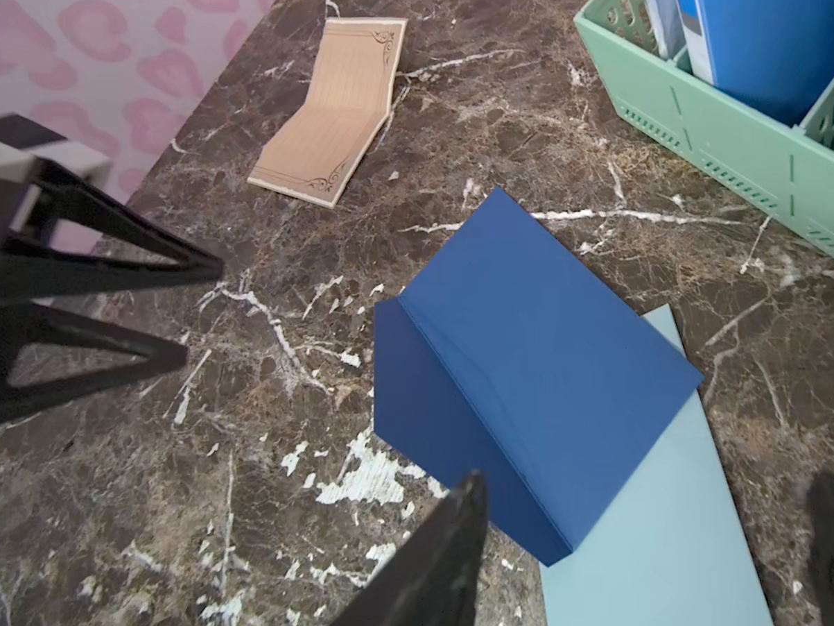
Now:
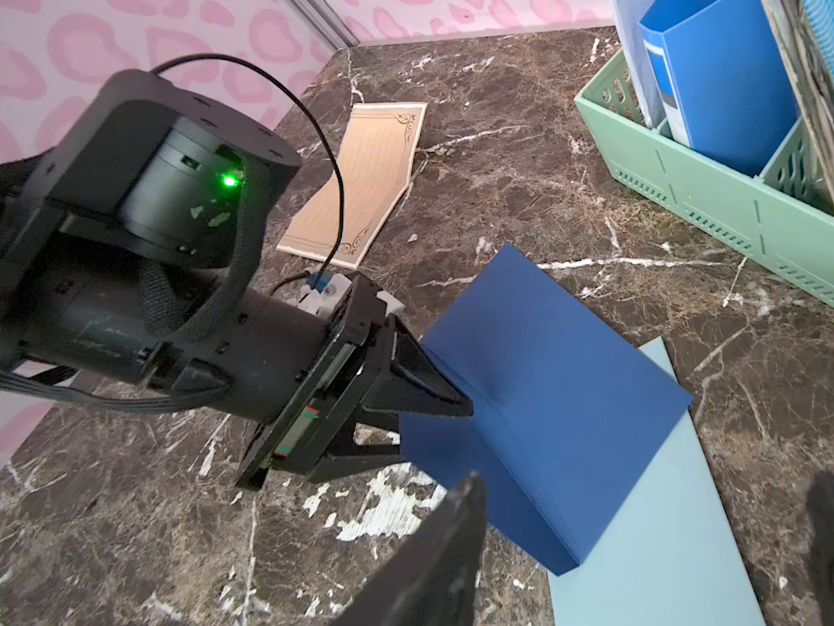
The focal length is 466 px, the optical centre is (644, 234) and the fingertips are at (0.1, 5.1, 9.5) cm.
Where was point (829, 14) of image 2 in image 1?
out of view
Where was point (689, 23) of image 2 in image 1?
out of view
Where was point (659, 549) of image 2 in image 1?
[660, 541]
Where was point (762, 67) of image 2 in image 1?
out of view
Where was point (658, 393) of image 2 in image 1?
[664, 371]
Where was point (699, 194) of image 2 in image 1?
[721, 142]
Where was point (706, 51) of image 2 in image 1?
out of view
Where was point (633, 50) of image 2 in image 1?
out of view
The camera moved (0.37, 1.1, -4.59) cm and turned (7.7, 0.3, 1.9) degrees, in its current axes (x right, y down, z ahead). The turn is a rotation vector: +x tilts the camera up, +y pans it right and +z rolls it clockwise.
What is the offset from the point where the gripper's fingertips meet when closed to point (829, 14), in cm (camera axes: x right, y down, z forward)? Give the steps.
Same point in image 1: out of view, so can't triangulate
Estimated depth ≈ 16.3 cm
Right of the camera ≈ 6.5 cm
Down from the camera ≈ -7.1 cm
From the fingertips = (right, down, depth) - fingertips = (6.5, -7.1, 16.3) - (0.1, 5.1, 9.5) = (6.4, -12.2, 6.8) cm
Between the fingers? no
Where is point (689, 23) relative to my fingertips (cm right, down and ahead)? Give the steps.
Same point in image 1: out of view, so can't triangulate
Estimated depth ≈ 23.2 cm
Right of the camera ≈ 2.2 cm
Down from the camera ≈ -9.8 cm
From the fingertips = (right, down, depth) - fingertips = (2.2, -9.8, 23.2) - (0.1, 5.1, 9.5) = (2.1, -14.9, 13.7) cm
Between the fingers? no
